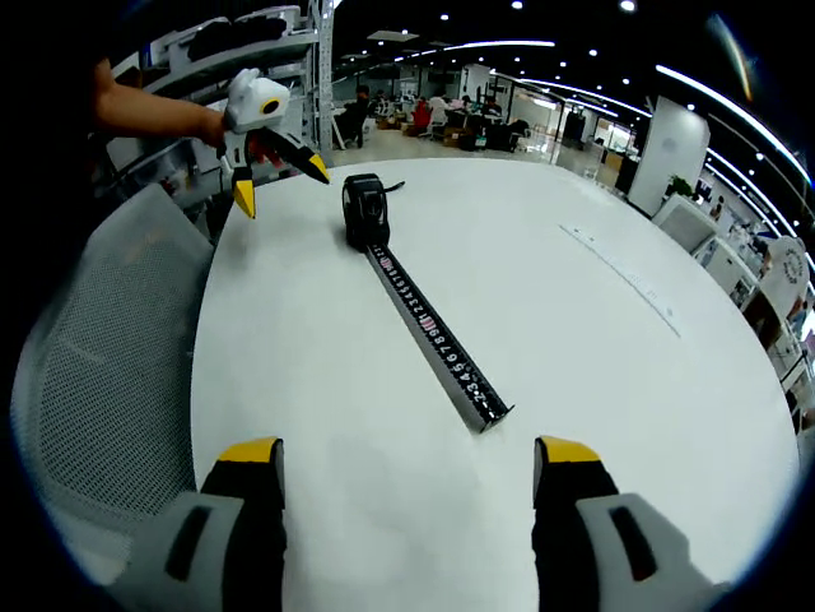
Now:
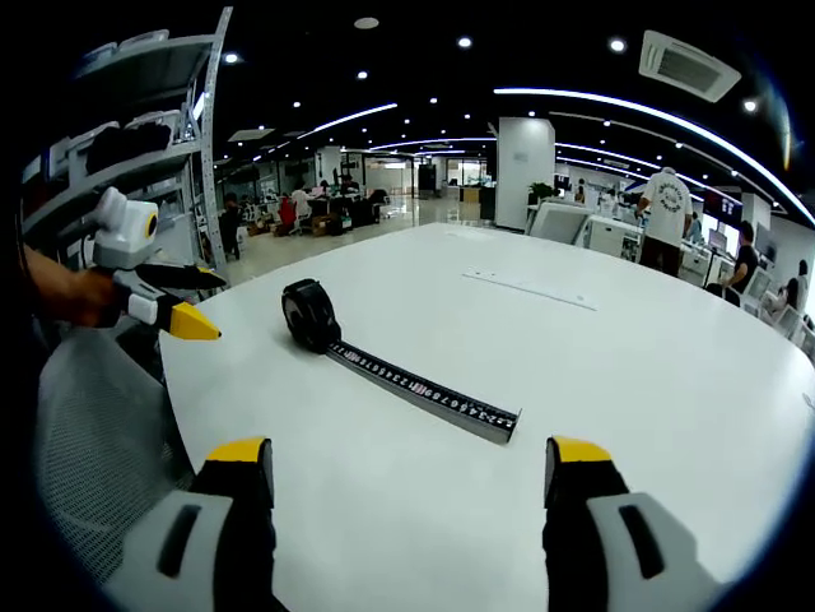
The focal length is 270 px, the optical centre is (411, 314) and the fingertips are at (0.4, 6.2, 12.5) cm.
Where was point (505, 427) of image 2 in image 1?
[486, 415]
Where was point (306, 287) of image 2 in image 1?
[362, 181]
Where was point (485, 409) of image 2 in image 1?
[479, 382]
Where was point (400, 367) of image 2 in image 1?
[421, 292]
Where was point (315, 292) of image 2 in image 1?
[369, 188]
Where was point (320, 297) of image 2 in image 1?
[373, 195]
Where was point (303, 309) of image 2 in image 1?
[354, 201]
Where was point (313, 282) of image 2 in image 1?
[374, 178]
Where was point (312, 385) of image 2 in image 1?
[334, 280]
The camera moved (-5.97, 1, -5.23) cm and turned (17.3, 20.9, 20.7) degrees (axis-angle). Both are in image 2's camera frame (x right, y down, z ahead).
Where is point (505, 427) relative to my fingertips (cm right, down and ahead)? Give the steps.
In image 1: (486, 415)
Lens distortion: too large to triangulate
Estimated depth ≈ 21.1 cm
Right of the camera ≈ 8.2 cm
Down from the camera ≈ 9.9 cm
Offset = (right, down, depth) − fingertips = (8.2, 9.9, 21.1) − (0.4, 6.2, 12.5) = (7.8, 3.7, 8.6) cm
Would the fingertips close on that exact spot? no
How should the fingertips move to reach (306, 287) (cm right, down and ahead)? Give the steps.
In image 1: (362, 181)
Lens distortion: small
Without the rotation = (362, 181) rotated by (-17.3, -20.9, -20.7) degrees = (224, 303)
Disparity in x = 224 − 306 = -82 px
Pixels from centre = 224 − 411 = -187 px
Depth = (focal length × move right − pixels from centre × move ahead) / disparity = (270 × (-5.97) − (-187) × (-5.23)) / (-82) = (-1611.9 − 978.01) / (-82) = -2589.91 / (-82) = 31.6 cm
Right of the camera ≈ -13.1 cm
Down from the camera ≈ -3.3 cm
Offset = (right, down, depth) − fingertips = (-13.1, -3.3, 31.6) − (0.4, 6.2, 12.5) = (-13.5, -9.5, 19.1) cm
Would the fingertips close on that exact spot? no
